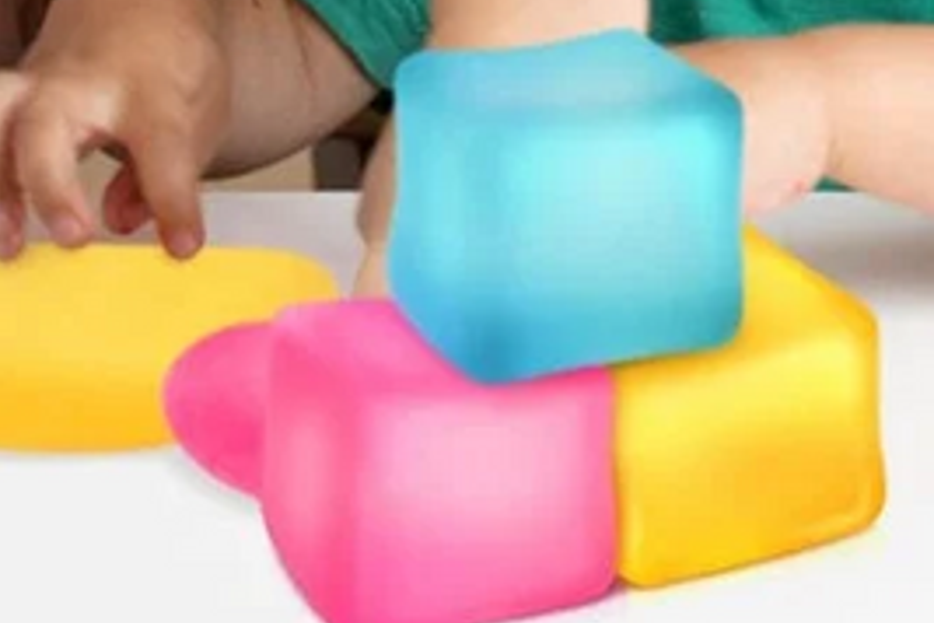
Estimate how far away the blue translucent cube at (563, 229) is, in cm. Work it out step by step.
Edges: (392, 207), (743, 207)
Physical size ≈ 5.7 cm
Size in pixels = 743 − 392 = 351 px
Focal length ≈ 5880 px
Depth = focal length × physical size / size in pixels = 5880 × 5.7 / 351 = 95.5 cm
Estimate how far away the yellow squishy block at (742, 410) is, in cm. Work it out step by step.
Edges: (751, 230), (748, 567)
Physical size ≈ 5.6 cm
Size in pixels = √((751 − 748)² + (567 − 230)²) = 337 px
Depth = focal length × physical size / size in pixels = 5880 × 5.6 / 337 = 97.7 cm
